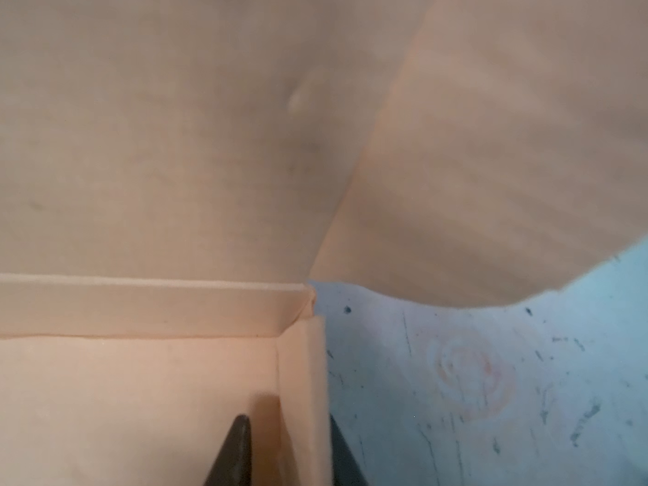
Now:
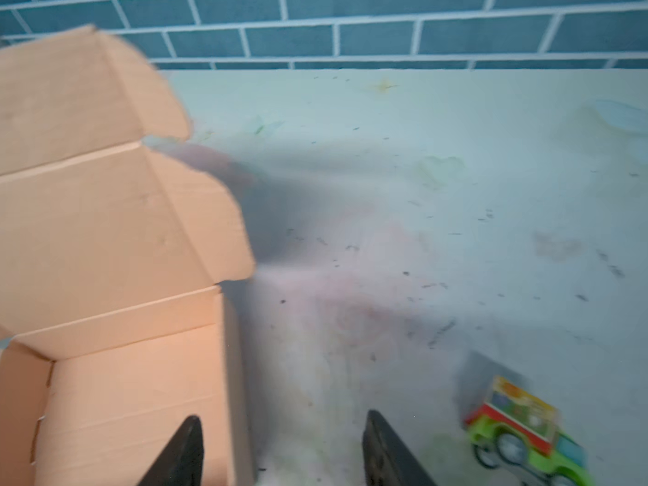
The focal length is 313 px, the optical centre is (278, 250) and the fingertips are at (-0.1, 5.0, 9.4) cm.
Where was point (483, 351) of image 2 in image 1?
[640, 463]
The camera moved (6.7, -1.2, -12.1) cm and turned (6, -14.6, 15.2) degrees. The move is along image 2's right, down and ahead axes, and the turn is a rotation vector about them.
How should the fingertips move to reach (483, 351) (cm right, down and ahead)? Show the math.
In image 1: (640, 463)
Lens distortion: small
With the camera's turn undone = (640, 463) rotated by (-6, 14.6, -15.2) degrees = (1067, 463)
Shift in x = 1067 - 483 = 584 px
Pixels from centre = 1067 - 278 = 789 px
Depth = (focal length * move right - pixels from centre * move ahead) / shift = (313 * 6.7 - 789 * (-12.1)) / 584 = (2097.1 - (-9546.9)) / 584 = 11644 / 584 = 19.9 cm
Right of the camera: about 13.0 cm
Down from the camera: about 6.0 cm
From the fingertips = (right, down, depth) - fingertips = (13.0, 6.0, 19.9) - (-0.1, 5.0, 9.4) = (13.1, 1.0, 10.5) cm
Between the fingers? no
